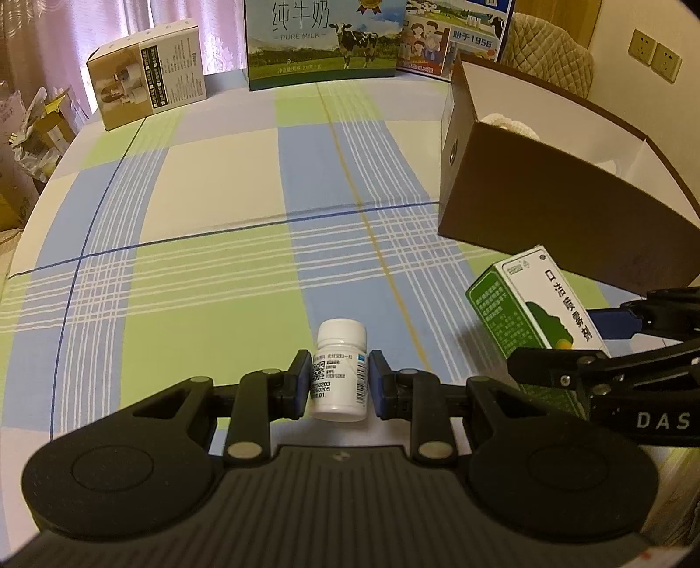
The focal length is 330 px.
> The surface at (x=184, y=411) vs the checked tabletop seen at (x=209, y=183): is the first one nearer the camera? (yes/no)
Yes
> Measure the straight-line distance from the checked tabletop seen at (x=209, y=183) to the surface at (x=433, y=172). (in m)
0.249 m
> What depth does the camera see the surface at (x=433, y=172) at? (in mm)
352 mm
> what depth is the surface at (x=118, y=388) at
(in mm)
186 mm
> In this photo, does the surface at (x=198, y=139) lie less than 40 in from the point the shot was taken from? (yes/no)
Yes
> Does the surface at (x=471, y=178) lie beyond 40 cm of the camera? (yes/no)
No
